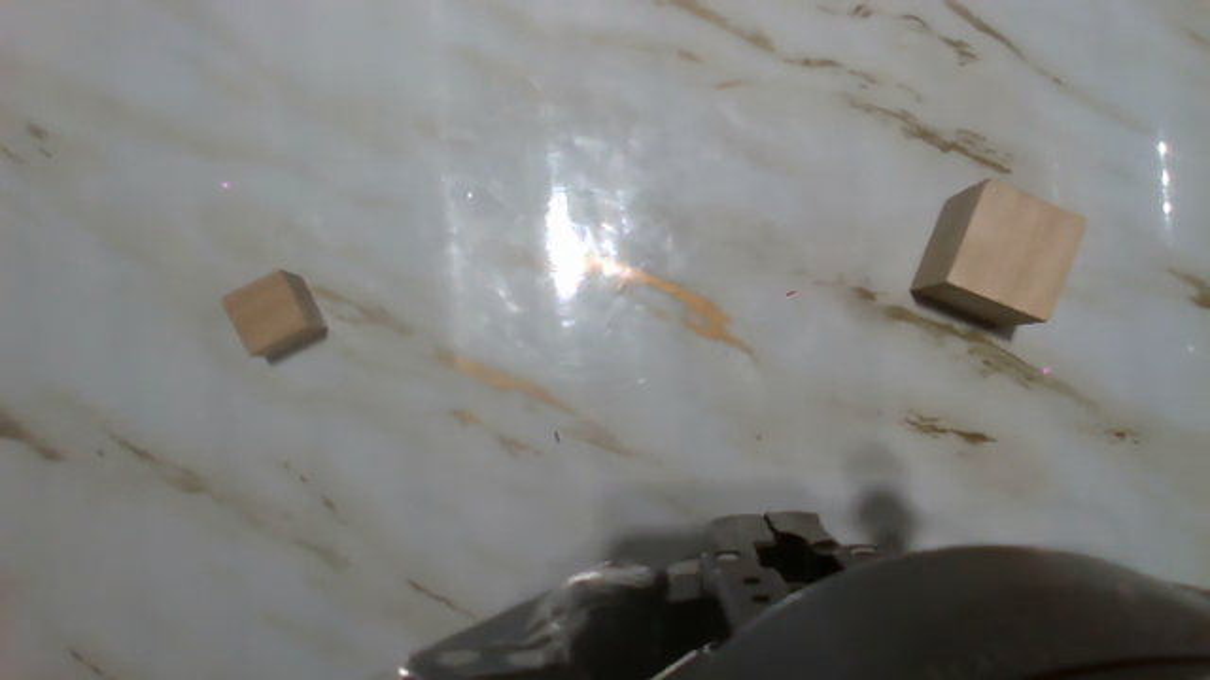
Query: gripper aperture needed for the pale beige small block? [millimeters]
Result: approx. 62 mm
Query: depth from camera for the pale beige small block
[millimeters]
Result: approx. 381 mm
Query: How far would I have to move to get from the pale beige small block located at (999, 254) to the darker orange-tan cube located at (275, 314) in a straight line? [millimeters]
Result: approx. 326 mm
